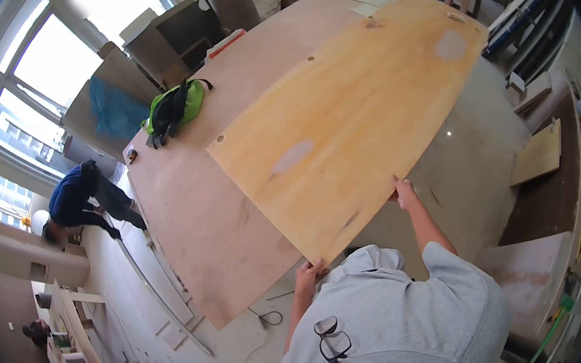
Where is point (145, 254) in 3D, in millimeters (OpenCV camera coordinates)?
(-1332, 666, 1634)

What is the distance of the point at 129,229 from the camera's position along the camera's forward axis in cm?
180.6

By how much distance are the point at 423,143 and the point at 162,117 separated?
1.22 m

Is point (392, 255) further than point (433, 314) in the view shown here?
Yes

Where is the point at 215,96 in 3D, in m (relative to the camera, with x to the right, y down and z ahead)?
(-0.391, -0.447, 1.048)

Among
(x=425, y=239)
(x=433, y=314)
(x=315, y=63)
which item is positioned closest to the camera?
(x=433, y=314)

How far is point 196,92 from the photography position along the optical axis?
40.23 inches

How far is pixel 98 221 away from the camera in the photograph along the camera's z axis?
2281 mm

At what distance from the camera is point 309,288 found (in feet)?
1.89

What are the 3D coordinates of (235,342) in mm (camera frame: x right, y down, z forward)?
(-415, 1217, 1308)

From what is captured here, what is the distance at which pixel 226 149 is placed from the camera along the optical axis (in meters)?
0.90

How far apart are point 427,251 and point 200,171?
0.87 meters

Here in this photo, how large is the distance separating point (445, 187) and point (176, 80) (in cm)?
225.7

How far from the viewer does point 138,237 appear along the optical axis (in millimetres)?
1745

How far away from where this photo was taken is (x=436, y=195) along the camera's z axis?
1379 millimetres

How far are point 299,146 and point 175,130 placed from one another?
0.64 metres

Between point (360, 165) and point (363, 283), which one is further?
point (360, 165)

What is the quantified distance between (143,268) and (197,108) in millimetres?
1548

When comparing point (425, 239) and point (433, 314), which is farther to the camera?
point (425, 239)

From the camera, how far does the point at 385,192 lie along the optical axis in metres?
0.69

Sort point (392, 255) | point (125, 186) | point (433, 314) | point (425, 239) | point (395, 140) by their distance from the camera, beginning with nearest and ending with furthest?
point (433, 314) → point (425, 239) → point (392, 255) → point (395, 140) → point (125, 186)

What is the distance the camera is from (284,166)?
80.7 centimetres

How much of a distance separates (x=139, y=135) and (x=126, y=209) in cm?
112.4
